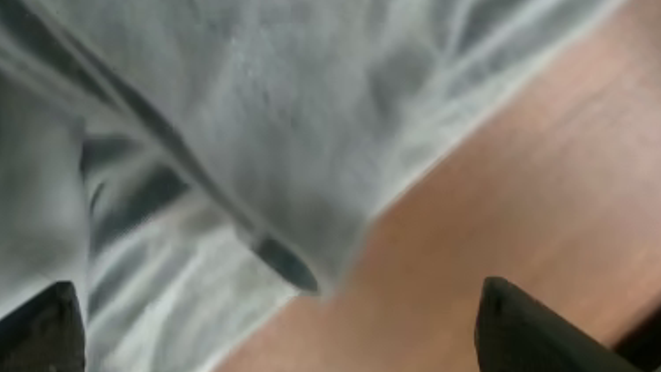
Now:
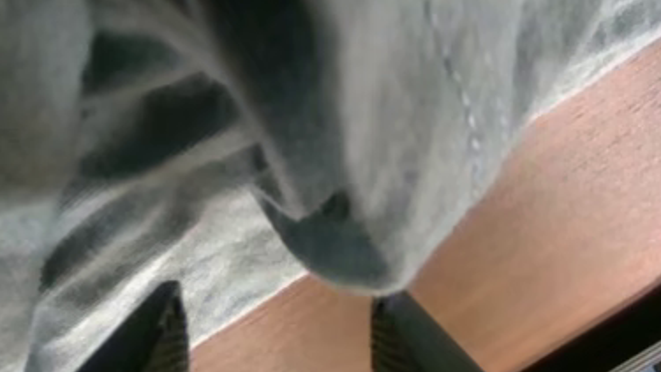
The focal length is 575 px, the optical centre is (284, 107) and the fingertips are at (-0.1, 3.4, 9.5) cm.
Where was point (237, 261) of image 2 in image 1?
[238, 286]
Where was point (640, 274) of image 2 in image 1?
[660, 269]
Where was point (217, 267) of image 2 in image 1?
[223, 291]
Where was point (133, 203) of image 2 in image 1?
[146, 247]
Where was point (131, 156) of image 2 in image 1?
[142, 211]
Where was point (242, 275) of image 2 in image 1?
[245, 297]
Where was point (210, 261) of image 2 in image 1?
[216, 287]
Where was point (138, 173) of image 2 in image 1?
[149, 223]
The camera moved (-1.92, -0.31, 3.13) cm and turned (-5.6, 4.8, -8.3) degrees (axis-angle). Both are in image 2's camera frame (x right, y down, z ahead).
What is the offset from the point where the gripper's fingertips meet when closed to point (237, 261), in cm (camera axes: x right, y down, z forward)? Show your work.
Match in image 1: (238, 286)
Lens distortion: small
With the camera's turn undone = (238, 286) rotated by (5.6, -4.8, 8.3) degrees = (170, 216)
Disparity in x = 170 - 237 = -67 px
Pixels from centre = 170 - 284 = -114 px
Depth = (focal length * move right - pixels from centre * move ahead) / disparity = (575 * (-1.92) - (-114) * 3.13) / (-67) = (-1104 - (-356.82)) / (-67) = -747.18 / (-67) = 11.2 cm
Right of the camera = (x - centre x) * depth / focal length = (237 - 284) * 11.2 / 575 = -0.9 cm
Down from the camera = (y - centre y) * depth / focal length = (261 - 107) * 11.2 / 575 = 3.0 cm
Offset = (right, down, depth) - fingertips = (-0.9, 3.0, 11.2) - (-0.1, 3.4, 9.5) = (-0.8, -0.4, 1.7) cm
Between the fingers? no
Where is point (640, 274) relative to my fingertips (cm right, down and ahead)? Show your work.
Match in image 1: (660, 269)
Lens distortion: small
With the camera's turn undone = (660, 269) rotated by (5.6, -4.8, 8.3) degrees = (565, 249)
Disparity in x = 565 - 640 = -75 px
Pixels from centre = 565 - 284 = 281 px
Depth = (focal length * move right - pixels from centre * move ahead) / disparity = (575 * (-1.92) - 281 * 3.13) / (-75) = (-1104 - 879.53) / (-75) = -1983.53 / (-75) = 26.4 cm
Right of the camera ≈ 16.6 cm
Down from the camera ≈ 7.8 cm
Offset = (right, down, depth) - fingertips = (16.6, 7.8, 26.4) - (-0.1, 3.4, 9.5) = (16.7, 4.4, 16.9) cm
Between the fingers? no
